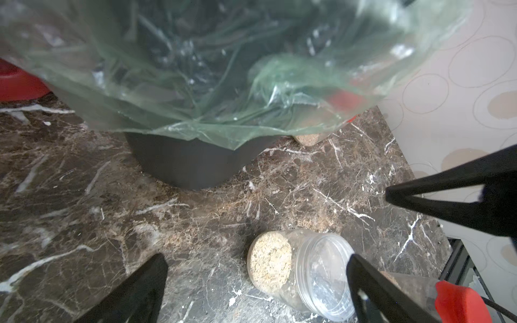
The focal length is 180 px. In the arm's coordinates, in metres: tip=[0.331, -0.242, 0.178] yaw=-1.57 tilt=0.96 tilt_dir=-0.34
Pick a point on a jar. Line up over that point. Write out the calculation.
Jar: pixel (315, 290)
Spot straight below the gripper: (201, 254)
Error right in the picture ≈ 0.073 m
Error up in the picture ≈ -0.023 m
Picture right, in the arm's axes = (cos(yaw), sin(yaw)) = (cos(-1.57), sin(-1.57)) = (0.001, -1.000)
Picture up, in the arm's axes = (-sin(yaw), cos(yaw)) = (1.000, 0.001)
Move = error right · picture right + error up · picture up = 0.073 · (0.001, -1.000) + (-0.023) · (1.000, 0.001) = (-0.023, -0.073) m
Goal = tip + move = (0.331, -0.242) + (-0.023, -0.073) = (0.308, -0.315) m
Length of the move = √((-0.023)² + (-0.073)²) = 0.077 m
Lined up to begin with (within 0.02 m)? 0.077 ≥ 0.02, so no
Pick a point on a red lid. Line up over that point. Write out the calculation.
Red lid: pixel (460, 305)
Spot straight below the gripper: (201, 254)
Error right in the picture ≈ 0.308 m
Error up in the picture ≈ -0.058 m
Picture right, in the arm's axes = (cos(yaw), sin(yaw)) = (cos(-1.57), sin(-1.57)) = (0.001, -1.000)
Picture up, in the arm's axes = (-sin(yaw), cos(yaw)) = (1.000, 0.001)
Move = error right · picture right + error up · picture up = 0.308 · (0.001, -1.000) + (-0.058) · (1.000, 0.001) = (-0.058, -0.308) m
Goal = tip + move = (0.331, -0.242) + (-0.058, -0.308) = (0.273, -0.550) m
Length of the move = √((-0.058)² + (-0.308)²) = 0.313 m
Lined up to begin with (within 0.02 m)? 0.313 ≥ 0.02, so no
